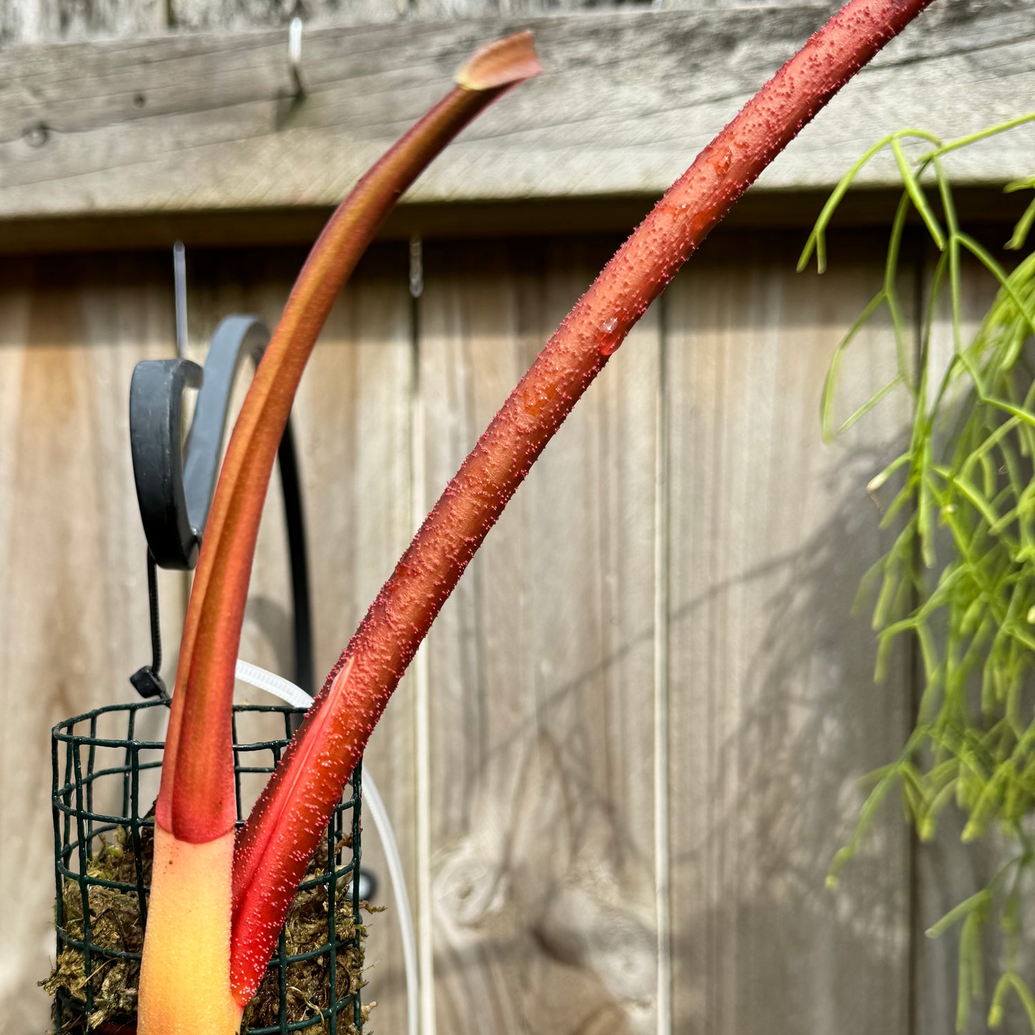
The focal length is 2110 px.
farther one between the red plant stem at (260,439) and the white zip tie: the white zip tie
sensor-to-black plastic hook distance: 71.6 centimetres
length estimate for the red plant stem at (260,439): 22.5 centimetres
